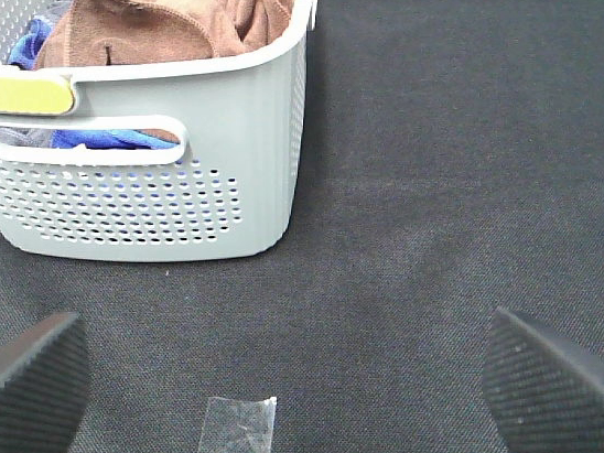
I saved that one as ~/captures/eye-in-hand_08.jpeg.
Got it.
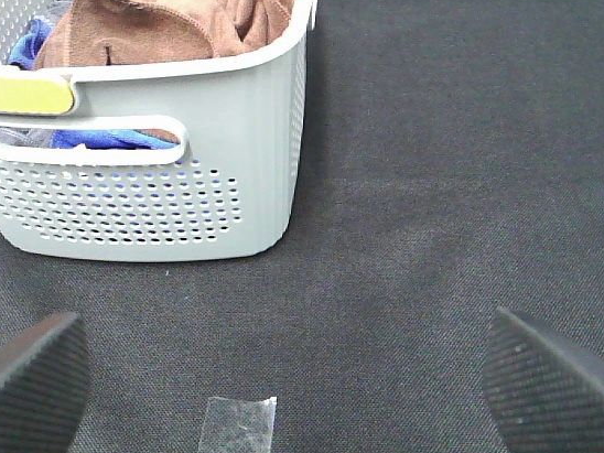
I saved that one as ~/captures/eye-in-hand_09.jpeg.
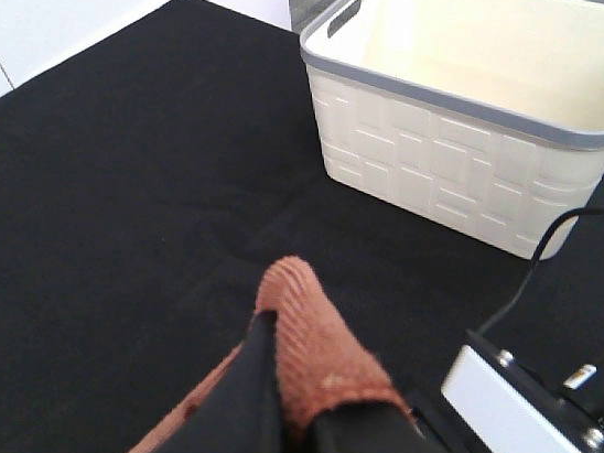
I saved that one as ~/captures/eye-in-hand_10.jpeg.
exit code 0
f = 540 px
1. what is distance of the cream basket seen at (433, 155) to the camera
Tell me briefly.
Maybe 59.3 cm.
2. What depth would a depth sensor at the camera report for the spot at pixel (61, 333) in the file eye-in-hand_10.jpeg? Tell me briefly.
63.0 cm.
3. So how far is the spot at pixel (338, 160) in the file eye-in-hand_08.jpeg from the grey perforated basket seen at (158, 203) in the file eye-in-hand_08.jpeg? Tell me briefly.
Just about 19.2 cm.
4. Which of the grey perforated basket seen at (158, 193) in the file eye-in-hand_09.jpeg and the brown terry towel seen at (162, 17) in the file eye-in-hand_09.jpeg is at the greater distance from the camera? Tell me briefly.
Looks like the brown terry towel.
